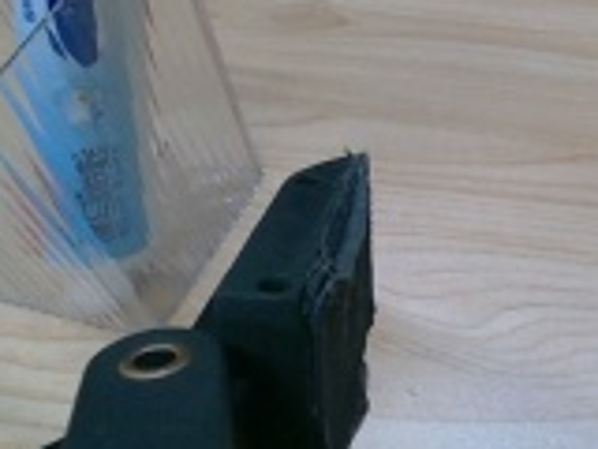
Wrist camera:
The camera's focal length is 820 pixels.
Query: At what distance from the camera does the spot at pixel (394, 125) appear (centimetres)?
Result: 31.7 centimeters
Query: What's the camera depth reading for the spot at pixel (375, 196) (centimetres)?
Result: 29.4 centimeters
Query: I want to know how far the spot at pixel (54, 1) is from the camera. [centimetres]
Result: 22.2 centimeters
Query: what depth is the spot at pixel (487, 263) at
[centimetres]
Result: 25.9 centimeters
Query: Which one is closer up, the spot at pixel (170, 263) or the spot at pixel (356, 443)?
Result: The spot at pixel (356, 443)
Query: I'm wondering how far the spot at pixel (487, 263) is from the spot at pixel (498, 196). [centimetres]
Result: 3.0 centimeters
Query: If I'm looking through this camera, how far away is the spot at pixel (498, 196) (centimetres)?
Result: 27.7 centimeters
